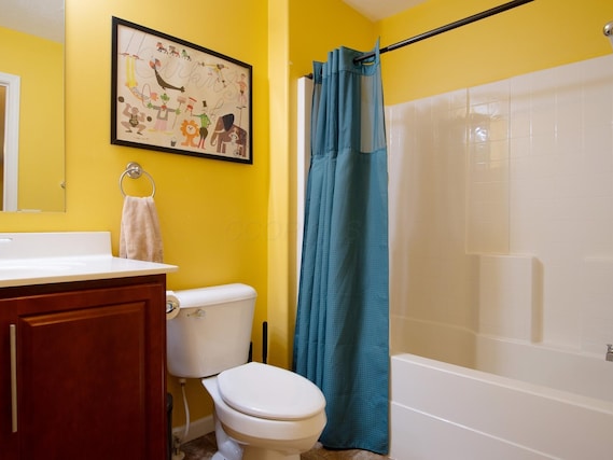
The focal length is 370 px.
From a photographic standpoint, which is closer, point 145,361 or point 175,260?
point 145,361

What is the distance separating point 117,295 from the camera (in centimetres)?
100

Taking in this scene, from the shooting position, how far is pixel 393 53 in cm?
266

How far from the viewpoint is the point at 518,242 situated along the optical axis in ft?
6.88

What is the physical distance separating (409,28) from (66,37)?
2113 mm

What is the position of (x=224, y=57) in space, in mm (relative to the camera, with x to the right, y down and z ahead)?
(-420, -881, 1874)

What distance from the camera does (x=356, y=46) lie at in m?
2.52

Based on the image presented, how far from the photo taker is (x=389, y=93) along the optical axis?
2.68 metres

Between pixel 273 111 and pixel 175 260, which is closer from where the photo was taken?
pixel 175 260

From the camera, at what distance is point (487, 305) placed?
2.14 metres

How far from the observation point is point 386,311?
1.68 m

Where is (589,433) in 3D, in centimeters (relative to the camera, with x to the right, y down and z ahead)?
(91, 65, 122)

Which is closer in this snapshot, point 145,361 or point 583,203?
point 145,361

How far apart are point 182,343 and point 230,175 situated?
34.4 inches

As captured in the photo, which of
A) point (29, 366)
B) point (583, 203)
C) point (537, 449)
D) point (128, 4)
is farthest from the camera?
point (583, 203)

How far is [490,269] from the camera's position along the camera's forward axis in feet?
7.00

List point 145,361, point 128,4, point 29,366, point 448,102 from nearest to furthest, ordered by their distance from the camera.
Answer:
point 29,366, point 145,361, point 128,4, point 448,102

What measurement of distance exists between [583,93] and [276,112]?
5.13 feet

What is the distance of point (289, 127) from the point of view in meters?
2.00

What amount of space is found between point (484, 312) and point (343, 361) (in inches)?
37.3

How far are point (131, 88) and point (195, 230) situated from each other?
2.21 feet

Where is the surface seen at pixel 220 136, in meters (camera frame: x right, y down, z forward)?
(-0.44, -0.48, 1.86)

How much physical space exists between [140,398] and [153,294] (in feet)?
0.96
